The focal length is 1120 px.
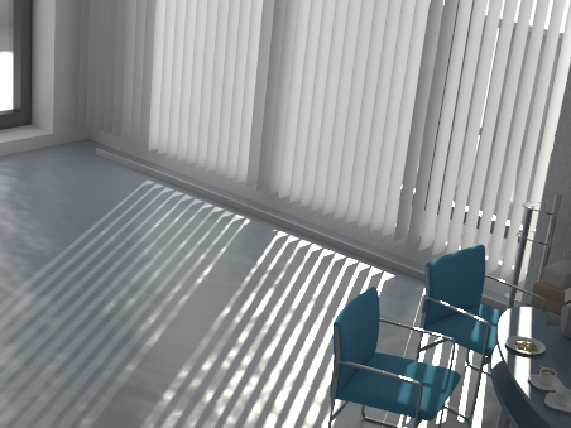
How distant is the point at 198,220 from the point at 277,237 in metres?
0.58

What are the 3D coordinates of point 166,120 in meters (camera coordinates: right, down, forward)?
(-0.90, -0.70, 8.64)

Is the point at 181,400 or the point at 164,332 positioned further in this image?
the point at 164,332

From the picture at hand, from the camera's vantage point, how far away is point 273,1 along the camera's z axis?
7.79m

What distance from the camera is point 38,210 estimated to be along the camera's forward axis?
25.4 feet

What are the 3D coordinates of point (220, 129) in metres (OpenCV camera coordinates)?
(-0.47, -0.61, 8.21)

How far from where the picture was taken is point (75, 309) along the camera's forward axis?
632 cm

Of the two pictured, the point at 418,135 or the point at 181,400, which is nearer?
the point at 181,400

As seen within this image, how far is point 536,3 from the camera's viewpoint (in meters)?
7.06

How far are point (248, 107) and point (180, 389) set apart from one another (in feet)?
9.81

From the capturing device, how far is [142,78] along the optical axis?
8739mm

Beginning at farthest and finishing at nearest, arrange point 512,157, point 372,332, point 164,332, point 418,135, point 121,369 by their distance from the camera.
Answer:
point 418,135
point 512,157
point 164,332
point 121,369
point 372,332

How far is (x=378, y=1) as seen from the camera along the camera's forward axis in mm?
7171

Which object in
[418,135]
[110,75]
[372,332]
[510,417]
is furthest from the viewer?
[110,75]

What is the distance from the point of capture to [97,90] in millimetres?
8963

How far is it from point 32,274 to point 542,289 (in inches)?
118

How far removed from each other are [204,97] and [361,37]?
4.87 ft

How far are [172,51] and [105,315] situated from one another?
9.24 feet

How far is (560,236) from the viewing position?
6306mm

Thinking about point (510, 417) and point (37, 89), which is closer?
point (510, 417)

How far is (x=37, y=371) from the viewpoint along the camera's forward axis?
5.60 m

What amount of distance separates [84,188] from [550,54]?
352cm

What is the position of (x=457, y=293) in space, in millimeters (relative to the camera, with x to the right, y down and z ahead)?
(903, 416, 5830)
